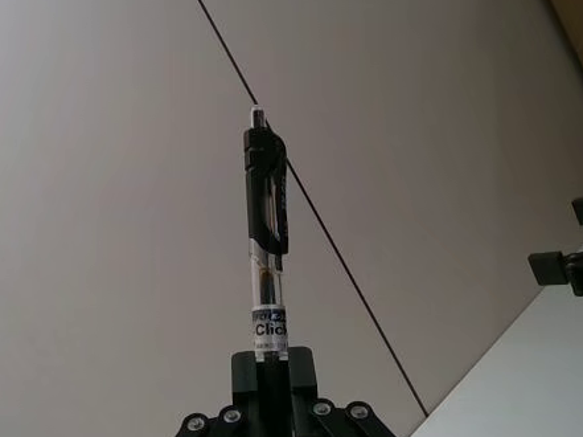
* **dist the pen located at (266, 227) to the point at (569, 62) (mm):** 857
* **depth of the pen located at (266, 227) (mm):** 184
* **the point at (136, 158) z distance from camera (mm):** 483
* **point-to-point distance the point at (136, 158)–the point at (389, 338) (mm):** 340
* **depth at the point at (380, 162) (mm):** 633
* **camera-to-point at (123, 429) distance (mm):** 441
* **the point at (389, 338) range from camera (mm):** 601
